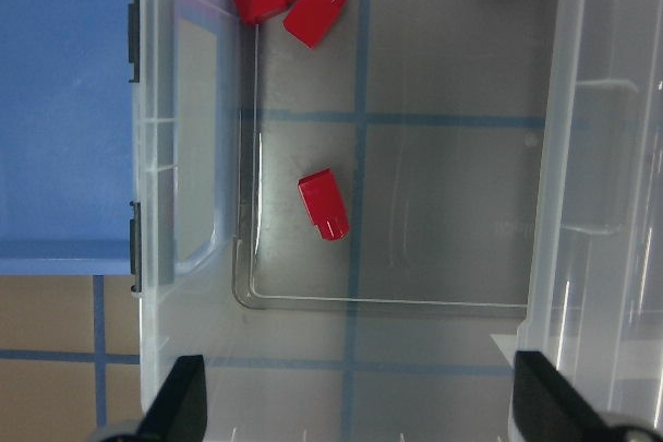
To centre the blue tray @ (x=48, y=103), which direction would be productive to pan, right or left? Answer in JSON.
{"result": "left"}
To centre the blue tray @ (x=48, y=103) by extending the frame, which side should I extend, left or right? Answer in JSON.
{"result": "left"}
